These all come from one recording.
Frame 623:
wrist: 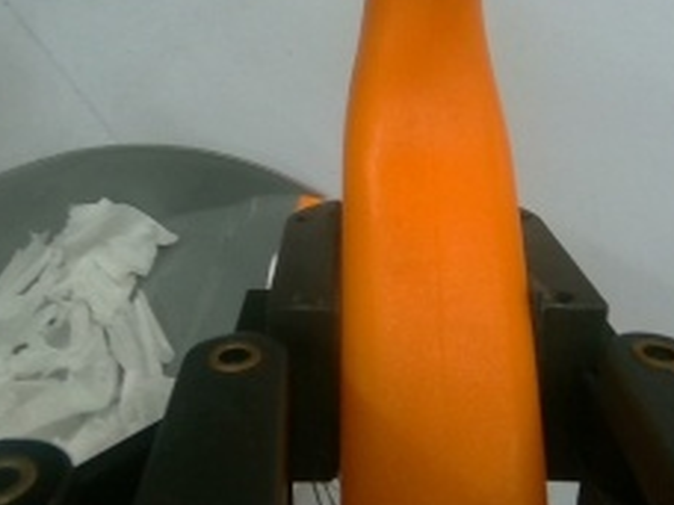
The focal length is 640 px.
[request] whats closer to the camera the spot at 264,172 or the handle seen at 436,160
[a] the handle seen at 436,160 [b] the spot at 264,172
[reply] a
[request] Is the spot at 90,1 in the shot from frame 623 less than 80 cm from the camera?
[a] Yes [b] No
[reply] a
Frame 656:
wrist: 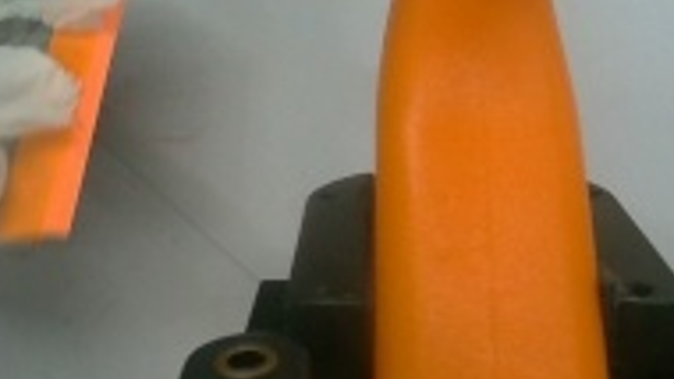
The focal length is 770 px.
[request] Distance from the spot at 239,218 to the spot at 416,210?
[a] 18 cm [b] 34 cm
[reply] a
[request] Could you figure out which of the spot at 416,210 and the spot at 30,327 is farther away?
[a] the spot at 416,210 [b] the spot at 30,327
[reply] b
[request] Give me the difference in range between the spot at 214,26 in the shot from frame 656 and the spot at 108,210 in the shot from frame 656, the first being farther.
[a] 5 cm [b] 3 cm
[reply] a
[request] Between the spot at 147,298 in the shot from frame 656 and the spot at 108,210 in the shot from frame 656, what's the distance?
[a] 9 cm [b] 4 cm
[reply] b
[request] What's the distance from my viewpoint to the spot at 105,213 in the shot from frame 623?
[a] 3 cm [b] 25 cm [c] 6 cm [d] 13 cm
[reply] b
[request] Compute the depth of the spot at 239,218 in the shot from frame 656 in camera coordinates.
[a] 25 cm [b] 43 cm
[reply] a
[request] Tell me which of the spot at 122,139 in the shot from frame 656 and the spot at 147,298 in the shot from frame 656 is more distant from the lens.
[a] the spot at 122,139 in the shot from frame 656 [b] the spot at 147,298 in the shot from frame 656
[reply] a
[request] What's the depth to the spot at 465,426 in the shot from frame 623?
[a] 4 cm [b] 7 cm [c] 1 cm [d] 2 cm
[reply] b
